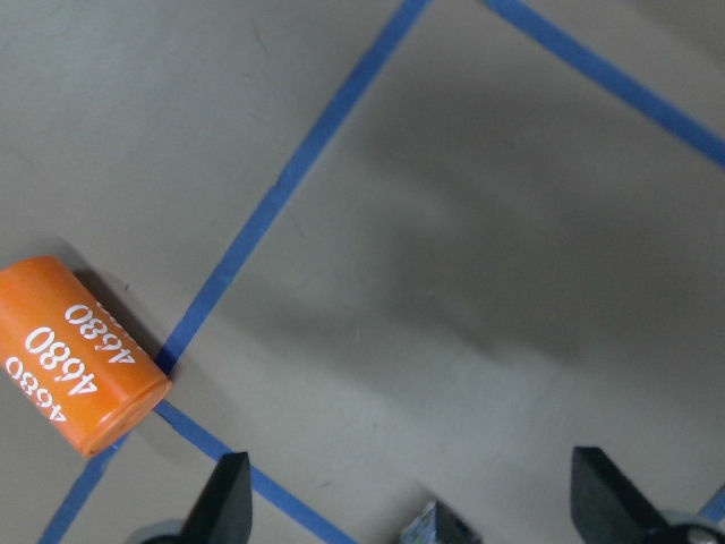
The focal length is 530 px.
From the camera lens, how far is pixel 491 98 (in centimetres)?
22.0

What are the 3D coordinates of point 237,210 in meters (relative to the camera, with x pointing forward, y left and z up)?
(0.238, 0.060, 0.029)

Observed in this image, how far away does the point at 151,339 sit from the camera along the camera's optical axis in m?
0.250

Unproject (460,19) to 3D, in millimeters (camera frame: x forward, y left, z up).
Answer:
(217, -36, 104)

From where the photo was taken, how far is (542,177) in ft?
0.726

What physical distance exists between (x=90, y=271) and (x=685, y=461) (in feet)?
0.931

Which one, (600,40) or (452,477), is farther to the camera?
(452,477)

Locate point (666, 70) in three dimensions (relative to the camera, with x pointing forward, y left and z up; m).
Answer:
(0.209, -0.117, 0.081)

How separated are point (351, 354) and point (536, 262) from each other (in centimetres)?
9.0

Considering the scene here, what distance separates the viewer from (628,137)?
215mm

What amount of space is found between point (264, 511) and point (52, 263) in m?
0.149

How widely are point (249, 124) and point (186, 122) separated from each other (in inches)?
1.15

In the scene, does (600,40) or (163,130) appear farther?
(163,130)

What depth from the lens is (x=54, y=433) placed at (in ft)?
0.844

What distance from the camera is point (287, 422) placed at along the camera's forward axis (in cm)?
24.8

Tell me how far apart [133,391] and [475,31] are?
0.670 ft

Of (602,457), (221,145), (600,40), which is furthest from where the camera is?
(221,145)

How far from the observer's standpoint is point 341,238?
235mm

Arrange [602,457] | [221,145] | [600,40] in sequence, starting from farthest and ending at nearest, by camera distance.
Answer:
[221,145] → [600,40] → [602,457]

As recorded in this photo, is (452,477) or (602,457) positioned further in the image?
(452,477)

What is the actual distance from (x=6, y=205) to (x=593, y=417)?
28.8cm

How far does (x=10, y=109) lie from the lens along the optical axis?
24.5cm

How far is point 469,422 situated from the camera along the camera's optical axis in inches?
9.37
